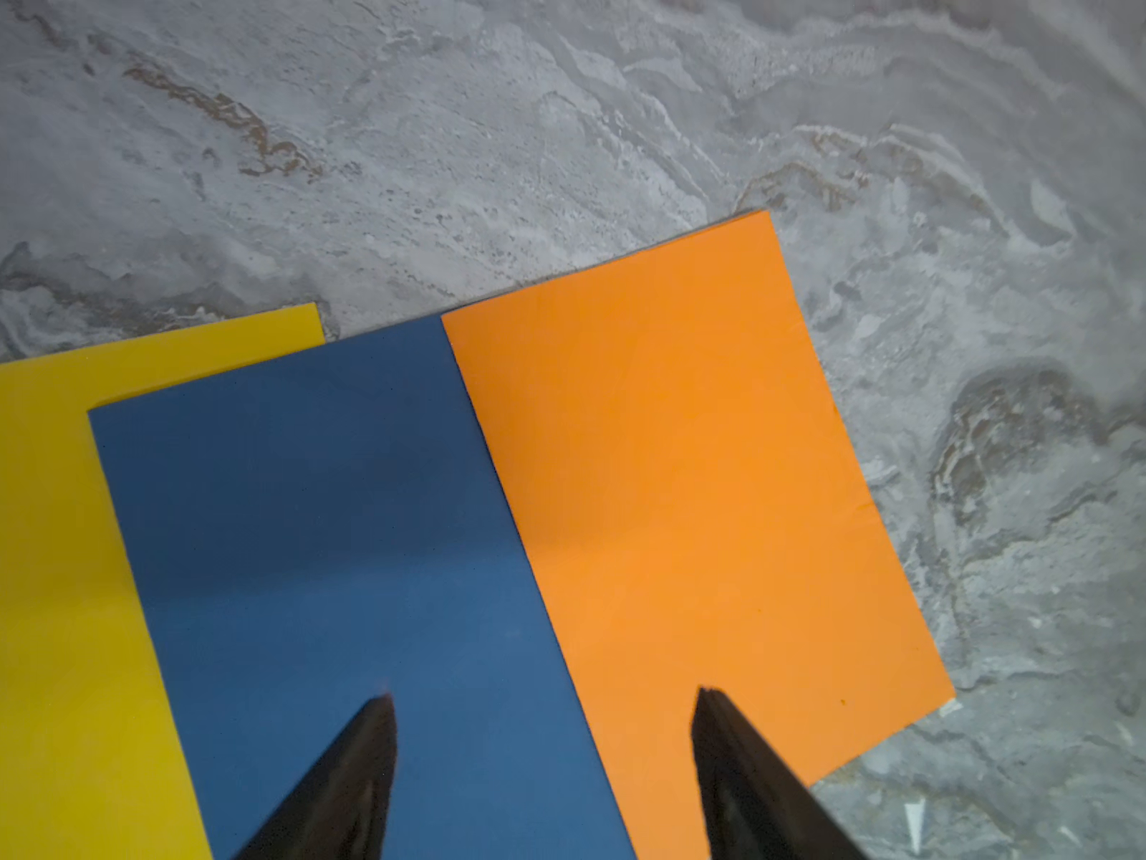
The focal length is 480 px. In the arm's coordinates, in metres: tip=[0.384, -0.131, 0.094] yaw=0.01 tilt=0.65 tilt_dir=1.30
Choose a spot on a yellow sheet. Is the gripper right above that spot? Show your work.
Yellow sheet: at (24, 744)
Where the gripper would land: (499, 628)
Offset right in the image ~ -0.136 m
Offset up in the image ~ -0.024 m
Image right, in the arm's axes = (cos(yaw), sin(yaw)) = (cos(0.01), sin(0.01)) = (1.000, 0.010)
Image up, in the arm's axes = (-sin(yaw), cos(yaw)) = (-0.010, 1.000)
Move = offset right * image right + offset up * image up = -0.136 * (1.000, 0.010) + (-0.024) * (-0.010, 1.000) = (-0.136, -0.025) m
New position = tip + move = (0.384, -0.131) + (-0.136, -0.025) = (0.248, -0.156) m
Distance to move = sqrt((-0.136)**2 + (-0.025)**2) = 0.138 m
Lined up (within 0.02 m)? 0.138 >= 0.02, so no
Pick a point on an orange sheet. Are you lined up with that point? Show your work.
Orange sheet: at (717, 568)
Where the gripper would land: (499, 628)
Offset right in the image ~ 0.086 m
Offset up in the image ~ 0.018 m
Image right, in the arm's axes = (cos(yaw), sin(yaw)) = (cos(0.01), sin(0.01)) = (1.000, 0.010)
Image up, in the arm's axes = (-sin(yaw), cos(yaw)) = (-0.010, 1.000)
Move = offset right * image right + offset up * image up = 0.086 * (1.000, 0.010) + 0.018 * (-0.010, 1.000) = (0.086, 0.019) m
New position = tip + move = (0.384, -0.131) + (0.086, 0.019) = (0.470, -0.112) m
Distance to move = sqrt(0.086**2 + 0.019**2) = 0.088 m
Lined up (within 0.02 m)? 0.088 >= 0.02, so no
